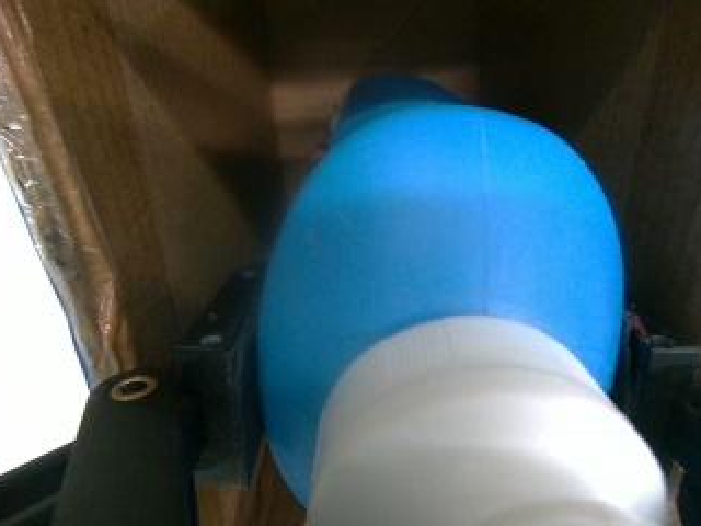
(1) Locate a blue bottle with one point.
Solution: (450, 264)
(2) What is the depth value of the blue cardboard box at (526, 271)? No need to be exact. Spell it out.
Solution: no blue cardboard box visible
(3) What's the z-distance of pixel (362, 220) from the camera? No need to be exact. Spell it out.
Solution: six centimetres
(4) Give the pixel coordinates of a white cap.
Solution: (483, 428)
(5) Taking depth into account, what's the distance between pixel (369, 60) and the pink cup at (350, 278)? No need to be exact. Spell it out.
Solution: no pink cup in view
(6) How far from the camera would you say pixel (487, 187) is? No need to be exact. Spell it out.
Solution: six centimetres
